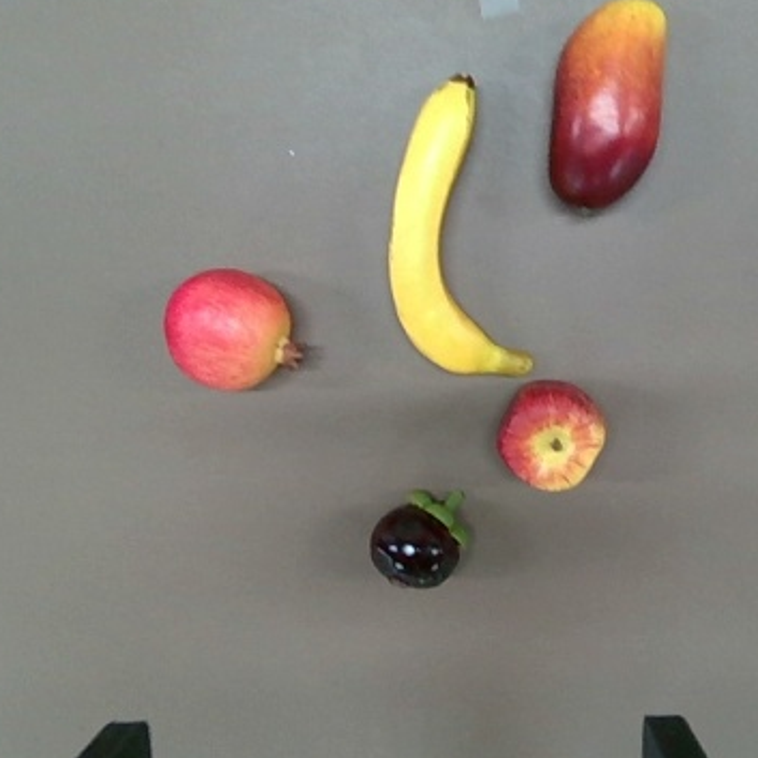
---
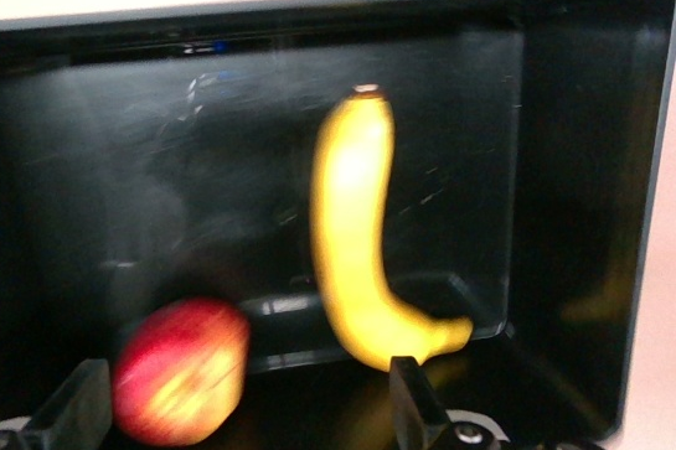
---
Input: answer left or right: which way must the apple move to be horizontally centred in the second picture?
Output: Right.
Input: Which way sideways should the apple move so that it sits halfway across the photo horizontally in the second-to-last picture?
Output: Left.
